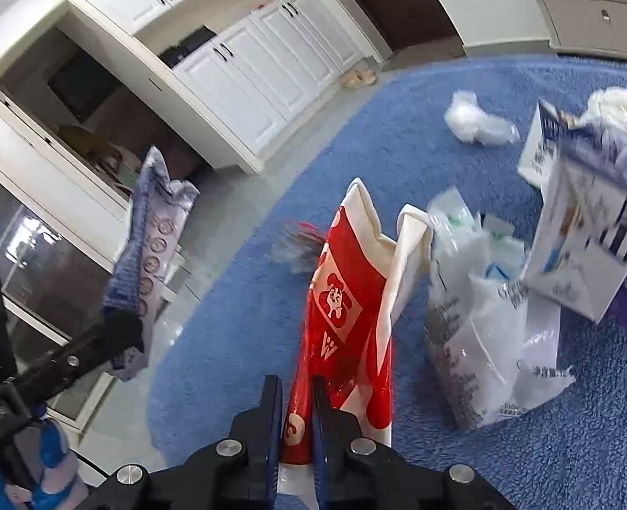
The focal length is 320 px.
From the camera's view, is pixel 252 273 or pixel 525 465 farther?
pixel 252 273

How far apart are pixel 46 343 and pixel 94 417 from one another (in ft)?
1.96

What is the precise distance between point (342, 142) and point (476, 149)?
0.19 m

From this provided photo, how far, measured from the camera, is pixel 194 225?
2347mm

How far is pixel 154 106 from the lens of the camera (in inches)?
84.49

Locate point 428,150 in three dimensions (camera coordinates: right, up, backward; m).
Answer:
(0.106, 0.098, -0.272)

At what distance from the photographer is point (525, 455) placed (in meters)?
0.09

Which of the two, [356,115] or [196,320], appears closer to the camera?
[196,320]

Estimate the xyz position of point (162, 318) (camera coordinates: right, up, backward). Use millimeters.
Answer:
(-864, -343, -1675)

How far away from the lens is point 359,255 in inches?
5.27

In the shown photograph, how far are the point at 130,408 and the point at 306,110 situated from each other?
2269 millimetres

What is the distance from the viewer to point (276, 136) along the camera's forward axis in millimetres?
2162

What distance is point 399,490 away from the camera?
0.190 ft

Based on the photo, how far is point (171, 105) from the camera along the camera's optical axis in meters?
1.94

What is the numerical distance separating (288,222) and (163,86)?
2.00 metres

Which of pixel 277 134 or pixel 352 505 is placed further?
pixel 277 134

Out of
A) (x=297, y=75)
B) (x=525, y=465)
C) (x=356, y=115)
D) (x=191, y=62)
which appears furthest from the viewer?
(x=297, y=75)

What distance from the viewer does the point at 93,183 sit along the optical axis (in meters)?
1.53

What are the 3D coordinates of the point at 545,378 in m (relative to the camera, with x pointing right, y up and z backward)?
(0.094, -0.044, -0.097)

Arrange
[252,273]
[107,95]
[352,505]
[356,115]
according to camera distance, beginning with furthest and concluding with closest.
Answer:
[107,95], [356,115], [252,273], [352,505]

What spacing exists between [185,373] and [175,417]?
47 millimetres

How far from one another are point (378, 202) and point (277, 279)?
11.2cm

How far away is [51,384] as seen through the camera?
11.4 cm
